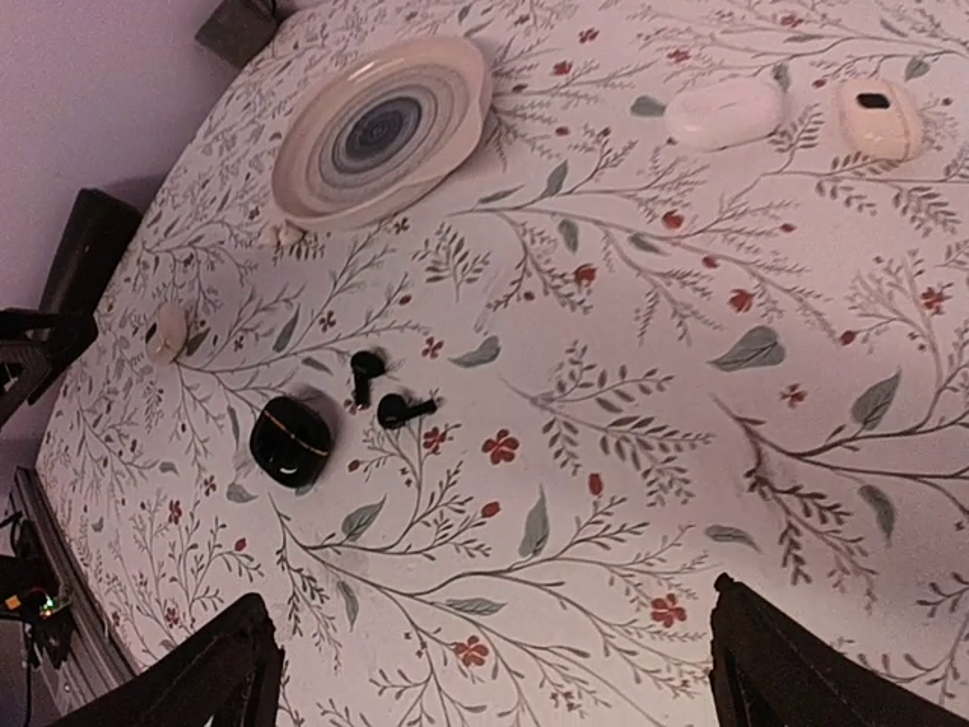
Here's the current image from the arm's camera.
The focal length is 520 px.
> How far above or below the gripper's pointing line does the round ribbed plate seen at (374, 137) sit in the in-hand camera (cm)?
8.7 centimeters up
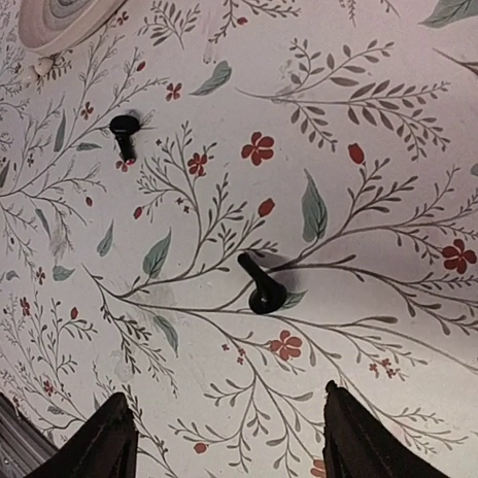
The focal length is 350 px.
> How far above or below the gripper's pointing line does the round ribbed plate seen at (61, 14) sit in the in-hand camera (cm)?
15.4 centimeters up
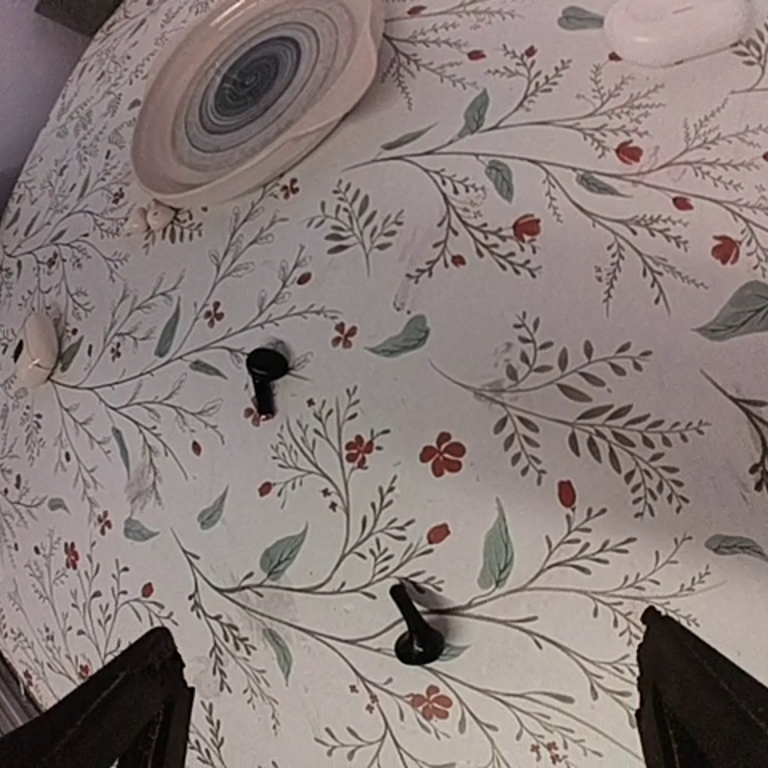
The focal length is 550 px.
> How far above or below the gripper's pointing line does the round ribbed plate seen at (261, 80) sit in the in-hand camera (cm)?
12.8 centimeters up
